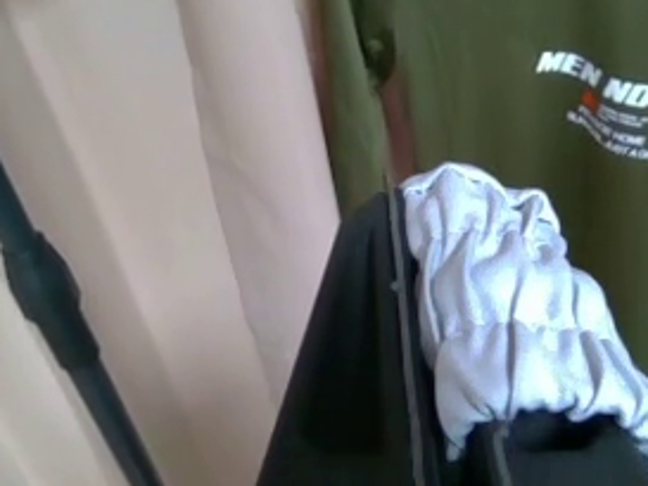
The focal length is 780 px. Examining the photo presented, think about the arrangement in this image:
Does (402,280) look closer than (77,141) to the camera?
Yes

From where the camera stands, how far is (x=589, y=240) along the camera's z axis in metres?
0.701

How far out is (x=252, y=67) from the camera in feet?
1.952

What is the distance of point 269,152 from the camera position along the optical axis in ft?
2.137

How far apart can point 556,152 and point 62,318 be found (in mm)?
421

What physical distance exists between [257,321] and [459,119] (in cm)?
31.3

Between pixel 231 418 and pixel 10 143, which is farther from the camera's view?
pixel 231 418

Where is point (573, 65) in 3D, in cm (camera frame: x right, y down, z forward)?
(19.8, -14.1, 60.4)

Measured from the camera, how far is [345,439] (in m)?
0.076

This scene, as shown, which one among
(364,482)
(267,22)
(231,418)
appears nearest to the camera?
(364,482)

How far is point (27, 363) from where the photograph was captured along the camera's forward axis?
0.728 meters

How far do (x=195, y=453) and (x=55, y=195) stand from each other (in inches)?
17.69

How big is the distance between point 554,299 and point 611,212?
0.630m

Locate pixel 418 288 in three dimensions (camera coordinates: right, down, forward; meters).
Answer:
(0.011, 0.005, 0.090)

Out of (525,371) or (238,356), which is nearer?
(525,371)

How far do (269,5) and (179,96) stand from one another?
14.3 cm

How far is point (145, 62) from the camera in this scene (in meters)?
0.641

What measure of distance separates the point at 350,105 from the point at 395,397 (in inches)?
24.85

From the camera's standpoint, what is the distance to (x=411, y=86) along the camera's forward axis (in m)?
0.661

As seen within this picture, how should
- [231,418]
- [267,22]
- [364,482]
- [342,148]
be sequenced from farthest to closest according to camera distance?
[231,418], [342,148], [267,22], [364,482]

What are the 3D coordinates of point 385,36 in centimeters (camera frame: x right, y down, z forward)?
(5.3, -17.1, 64.3)

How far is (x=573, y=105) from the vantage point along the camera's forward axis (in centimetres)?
62.9

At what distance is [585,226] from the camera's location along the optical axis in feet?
2.288
